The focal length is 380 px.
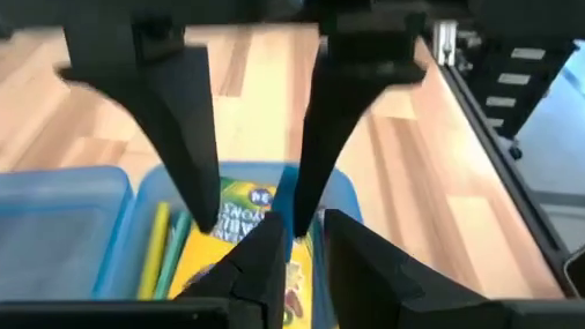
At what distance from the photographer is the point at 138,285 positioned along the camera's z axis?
0.212 metres

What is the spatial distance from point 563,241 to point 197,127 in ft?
0.939

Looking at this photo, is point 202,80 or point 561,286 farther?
point 561,286

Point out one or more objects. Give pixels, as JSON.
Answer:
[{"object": "crayon box", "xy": [239, 233]}]

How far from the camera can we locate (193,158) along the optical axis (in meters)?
0.130

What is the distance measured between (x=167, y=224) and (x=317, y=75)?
0.184 m

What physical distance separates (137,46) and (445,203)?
0.267 meters

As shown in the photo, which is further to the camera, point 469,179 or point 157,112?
point 469,179

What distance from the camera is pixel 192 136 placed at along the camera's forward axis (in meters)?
0.131

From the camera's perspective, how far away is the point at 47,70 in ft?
1.265

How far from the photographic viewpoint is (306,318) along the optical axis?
190 mm

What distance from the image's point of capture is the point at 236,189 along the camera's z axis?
0.239 metres

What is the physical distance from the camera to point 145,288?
8.27 inches

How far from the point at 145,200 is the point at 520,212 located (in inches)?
11.15

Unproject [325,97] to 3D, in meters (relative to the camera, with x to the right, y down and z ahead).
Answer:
(0.009, -0.020, 0.110)

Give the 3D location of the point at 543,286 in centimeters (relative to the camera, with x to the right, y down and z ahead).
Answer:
(16.5, 8.1, 25.5)

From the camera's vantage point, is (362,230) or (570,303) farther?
(362,230)

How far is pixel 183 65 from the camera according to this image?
0.127 meters
